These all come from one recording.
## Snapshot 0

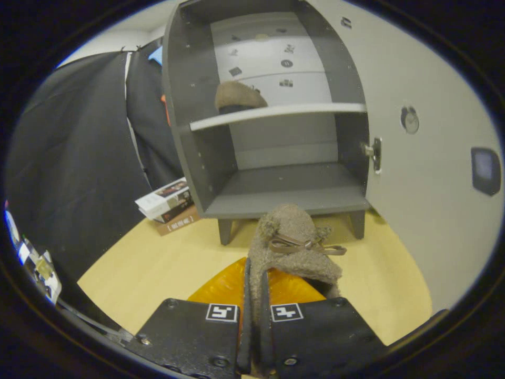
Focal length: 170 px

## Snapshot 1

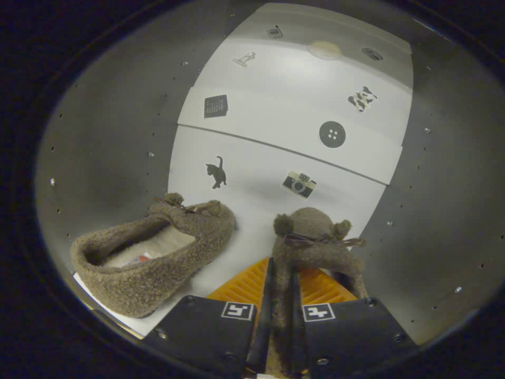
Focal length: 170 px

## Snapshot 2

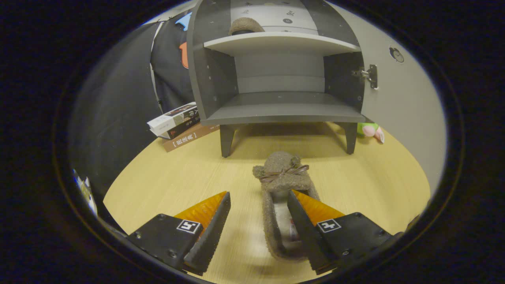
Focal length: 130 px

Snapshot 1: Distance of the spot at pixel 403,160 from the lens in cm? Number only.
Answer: 17.7
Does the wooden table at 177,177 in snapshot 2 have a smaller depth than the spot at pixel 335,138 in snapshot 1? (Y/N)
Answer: N
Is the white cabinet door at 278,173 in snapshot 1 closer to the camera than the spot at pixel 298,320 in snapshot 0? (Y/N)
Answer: N
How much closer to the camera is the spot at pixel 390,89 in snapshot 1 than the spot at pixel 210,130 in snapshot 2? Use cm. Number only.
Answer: 26.7
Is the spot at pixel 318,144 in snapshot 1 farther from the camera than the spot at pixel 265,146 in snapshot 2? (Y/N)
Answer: N
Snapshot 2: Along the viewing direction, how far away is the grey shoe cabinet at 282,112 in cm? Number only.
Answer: 21.1
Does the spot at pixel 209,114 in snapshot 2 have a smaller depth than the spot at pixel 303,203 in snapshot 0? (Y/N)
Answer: Y
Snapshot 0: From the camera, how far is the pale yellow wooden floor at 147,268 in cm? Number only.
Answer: 32.5
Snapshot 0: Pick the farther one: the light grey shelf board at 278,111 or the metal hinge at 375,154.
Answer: light grey shelf board
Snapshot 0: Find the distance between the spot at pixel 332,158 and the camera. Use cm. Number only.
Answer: 48.1
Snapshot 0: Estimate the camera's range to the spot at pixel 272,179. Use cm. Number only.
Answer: 42.3
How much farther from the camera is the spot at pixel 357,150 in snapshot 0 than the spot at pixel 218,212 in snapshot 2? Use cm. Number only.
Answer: 21.8
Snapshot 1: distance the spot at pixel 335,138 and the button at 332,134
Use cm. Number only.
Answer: 0.7
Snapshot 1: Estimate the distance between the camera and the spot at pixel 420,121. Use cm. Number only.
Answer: 13.9
